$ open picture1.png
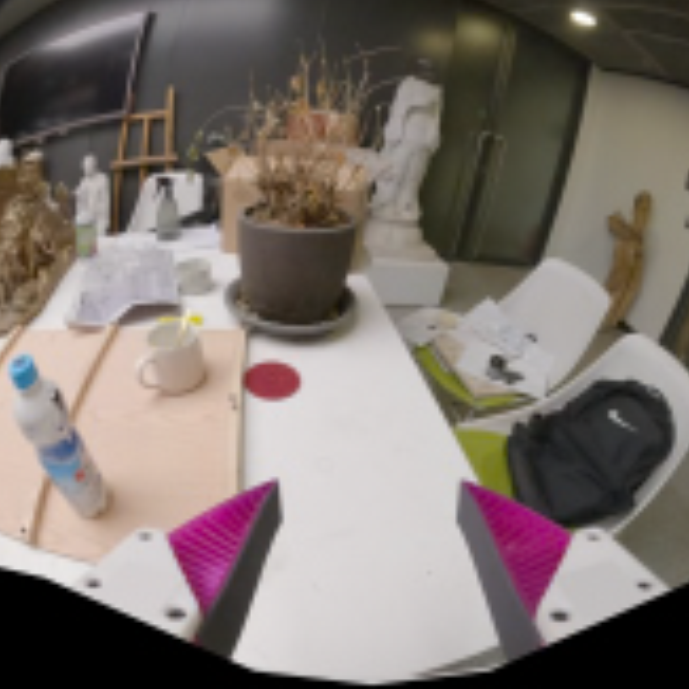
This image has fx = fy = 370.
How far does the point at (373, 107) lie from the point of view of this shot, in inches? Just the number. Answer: 95.9
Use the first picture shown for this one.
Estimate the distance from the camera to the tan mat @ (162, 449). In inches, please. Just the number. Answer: 16.8
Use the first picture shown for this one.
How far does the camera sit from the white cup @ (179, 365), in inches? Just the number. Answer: 19.4
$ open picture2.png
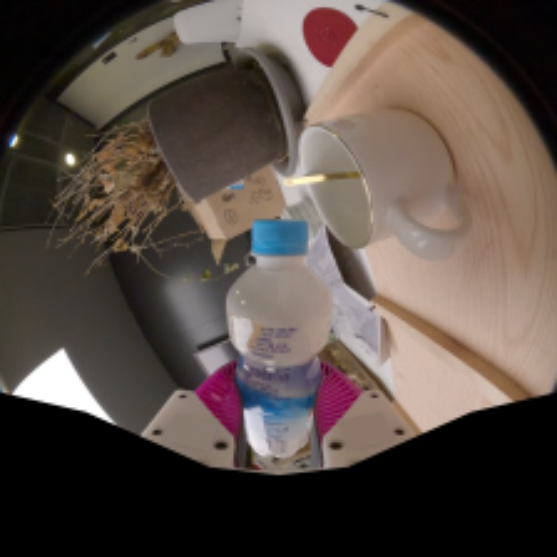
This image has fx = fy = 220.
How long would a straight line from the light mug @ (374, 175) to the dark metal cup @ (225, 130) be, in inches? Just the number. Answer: 9.3
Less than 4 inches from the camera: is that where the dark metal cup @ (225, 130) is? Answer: No
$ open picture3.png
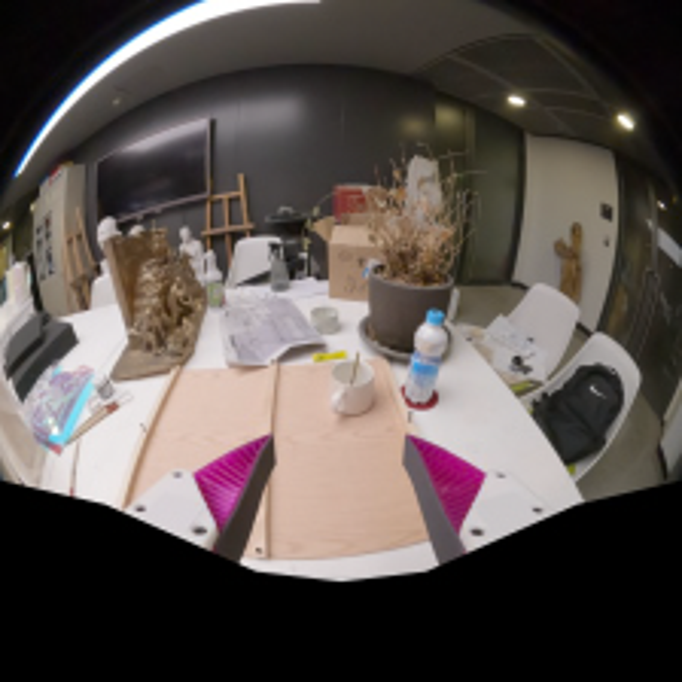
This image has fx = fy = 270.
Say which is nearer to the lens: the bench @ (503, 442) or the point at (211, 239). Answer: bench @ (503, 442)
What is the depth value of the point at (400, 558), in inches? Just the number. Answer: 10.7
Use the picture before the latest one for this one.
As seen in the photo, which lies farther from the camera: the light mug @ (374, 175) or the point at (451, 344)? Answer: point at (451, 344)
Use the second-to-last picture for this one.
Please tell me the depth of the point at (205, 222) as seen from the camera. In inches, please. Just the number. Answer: 27.1
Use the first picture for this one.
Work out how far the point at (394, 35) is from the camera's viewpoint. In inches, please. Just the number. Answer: 81.1
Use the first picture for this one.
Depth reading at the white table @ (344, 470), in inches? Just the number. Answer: 17.8
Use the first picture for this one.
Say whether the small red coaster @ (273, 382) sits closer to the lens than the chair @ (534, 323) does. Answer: Yes
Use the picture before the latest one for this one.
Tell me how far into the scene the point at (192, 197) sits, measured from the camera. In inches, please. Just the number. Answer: 11.9
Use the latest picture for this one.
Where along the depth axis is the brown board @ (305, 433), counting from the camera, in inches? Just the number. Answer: 18.9
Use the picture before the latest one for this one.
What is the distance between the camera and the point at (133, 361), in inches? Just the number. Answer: 78.0
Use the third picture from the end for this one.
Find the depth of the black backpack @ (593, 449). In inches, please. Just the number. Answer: 27.0
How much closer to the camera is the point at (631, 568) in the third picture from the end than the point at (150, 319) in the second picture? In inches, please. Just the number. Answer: 93.6
